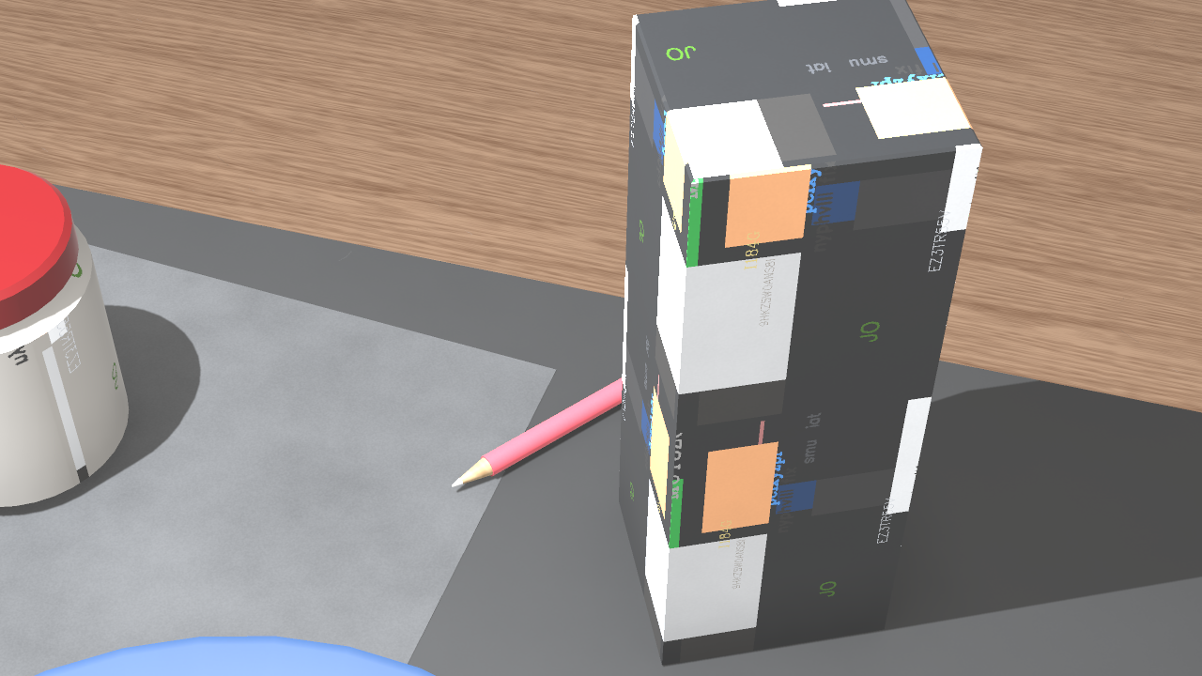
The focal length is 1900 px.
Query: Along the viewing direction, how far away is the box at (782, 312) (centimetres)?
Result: 48.8 cm
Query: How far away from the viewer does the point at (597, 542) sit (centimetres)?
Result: 62.8 cm
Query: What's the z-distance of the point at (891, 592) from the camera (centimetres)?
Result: 59.0 cm
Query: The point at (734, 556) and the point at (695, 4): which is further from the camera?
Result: the point at (695, 4)
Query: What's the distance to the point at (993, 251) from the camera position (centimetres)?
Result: 177.0 cm
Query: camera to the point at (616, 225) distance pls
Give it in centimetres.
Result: 178.8 cm
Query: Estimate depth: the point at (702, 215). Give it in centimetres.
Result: 45.8 cm
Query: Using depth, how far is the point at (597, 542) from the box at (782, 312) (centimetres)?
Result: 16.6 cm
